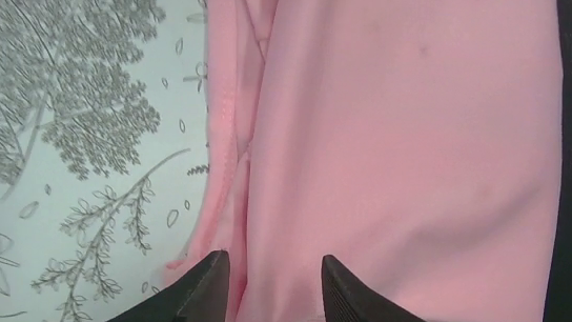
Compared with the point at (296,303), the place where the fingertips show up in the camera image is higher.
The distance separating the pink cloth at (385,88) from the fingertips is 11.0 centimetres.
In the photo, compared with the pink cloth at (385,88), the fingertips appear lower.
